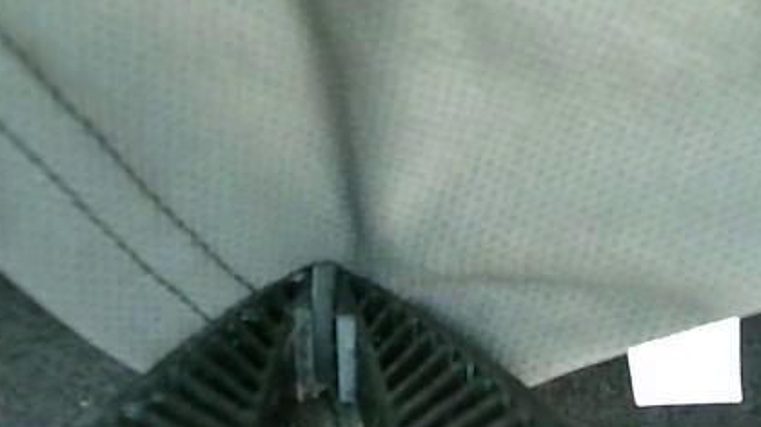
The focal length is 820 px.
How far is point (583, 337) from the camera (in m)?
0.134
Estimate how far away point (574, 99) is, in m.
0.126
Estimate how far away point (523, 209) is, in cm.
12.8
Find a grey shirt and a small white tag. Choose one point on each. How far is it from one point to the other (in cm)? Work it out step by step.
Grey shirt: pixel (569, 79), depth ≈ 12.5 cm
Small white tag: pixel (687, 364), depth ≈ 12.8 cm
Difference across the image ≈ 4.8 cm
Depth difference = 12.8 - 12.5 = 0.3 cm
Distance = √(difference across the image² + depth difference²) = √(4.8² + 0.3²) = 4.8 cm
